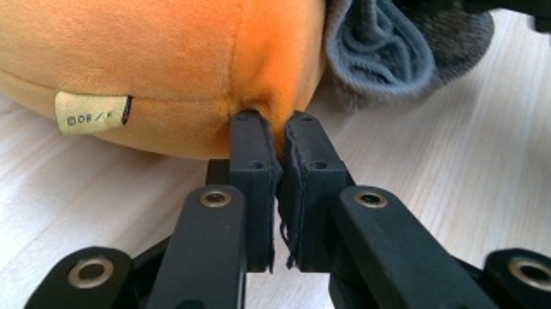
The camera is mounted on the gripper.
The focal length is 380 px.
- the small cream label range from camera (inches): 4
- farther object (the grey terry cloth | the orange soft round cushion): grey terry cloth
